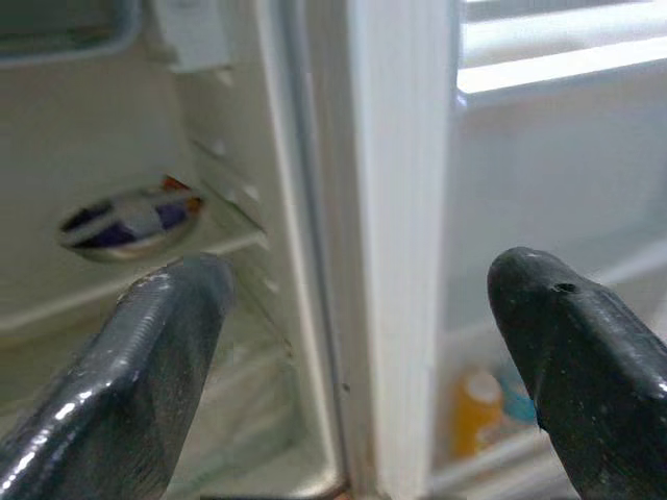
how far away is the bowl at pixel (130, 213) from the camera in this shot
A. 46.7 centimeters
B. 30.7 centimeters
A
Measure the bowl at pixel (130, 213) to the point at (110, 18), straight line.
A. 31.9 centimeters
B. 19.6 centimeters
B
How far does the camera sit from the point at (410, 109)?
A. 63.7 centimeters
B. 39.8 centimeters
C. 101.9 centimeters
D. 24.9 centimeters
D
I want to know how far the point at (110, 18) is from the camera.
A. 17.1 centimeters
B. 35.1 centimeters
B
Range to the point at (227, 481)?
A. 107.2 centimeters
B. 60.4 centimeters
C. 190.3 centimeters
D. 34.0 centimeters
B
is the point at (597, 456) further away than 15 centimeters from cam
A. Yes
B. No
B
